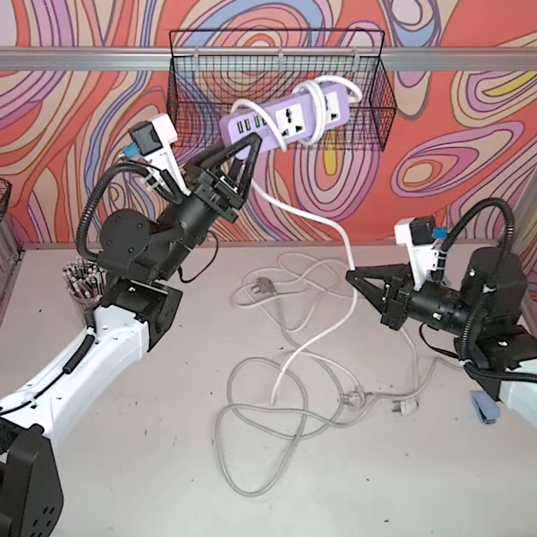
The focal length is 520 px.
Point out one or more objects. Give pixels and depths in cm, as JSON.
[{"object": "black power strip", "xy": [298, 371], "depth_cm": 101.2}]
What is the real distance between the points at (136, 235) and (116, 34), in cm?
54.1
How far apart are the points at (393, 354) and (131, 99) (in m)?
0.710
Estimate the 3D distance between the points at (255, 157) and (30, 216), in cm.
76.7
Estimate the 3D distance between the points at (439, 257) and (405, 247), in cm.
4.6
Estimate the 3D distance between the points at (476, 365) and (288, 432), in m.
0.405
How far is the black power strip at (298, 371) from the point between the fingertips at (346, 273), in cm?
31.3
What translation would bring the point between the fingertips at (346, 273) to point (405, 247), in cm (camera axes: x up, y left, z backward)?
2.9, -6.0, 8.6
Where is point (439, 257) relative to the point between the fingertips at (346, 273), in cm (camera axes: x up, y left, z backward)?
1.7, -10.4, 8.2
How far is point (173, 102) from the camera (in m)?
0.938
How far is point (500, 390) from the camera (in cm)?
59.7
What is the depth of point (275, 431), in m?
0.928
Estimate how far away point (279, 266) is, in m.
1.157
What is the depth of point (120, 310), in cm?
58.9
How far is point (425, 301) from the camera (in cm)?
68.5
